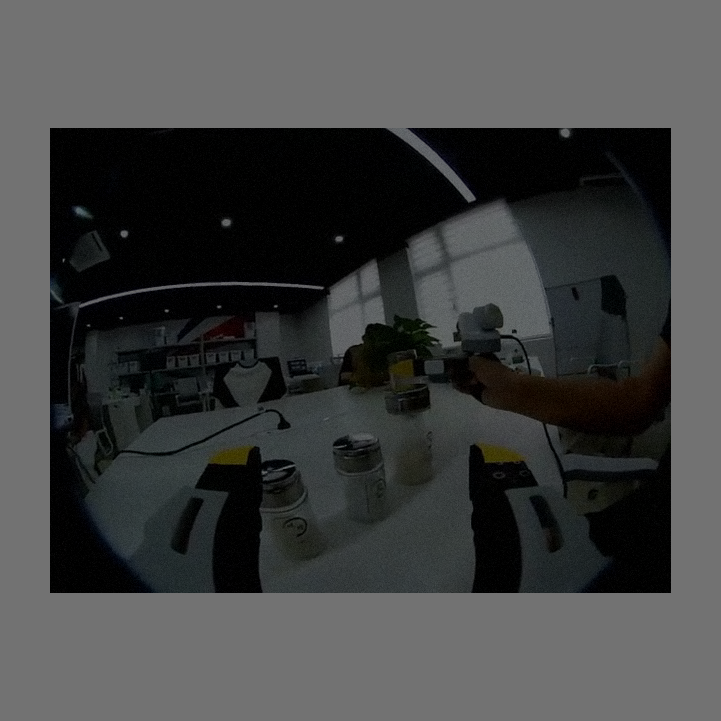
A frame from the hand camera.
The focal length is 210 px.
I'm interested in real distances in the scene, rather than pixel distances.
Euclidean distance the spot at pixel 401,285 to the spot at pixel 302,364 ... 205.3 cm
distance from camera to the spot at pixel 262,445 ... 39.0 cm
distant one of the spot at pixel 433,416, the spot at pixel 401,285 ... the spot at pixel 401,285
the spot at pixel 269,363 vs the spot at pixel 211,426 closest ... the spot at pixel 211,426
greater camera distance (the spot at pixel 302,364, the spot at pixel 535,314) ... the spot at pixel 302,364
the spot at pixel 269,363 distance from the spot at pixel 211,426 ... 66.9 cm
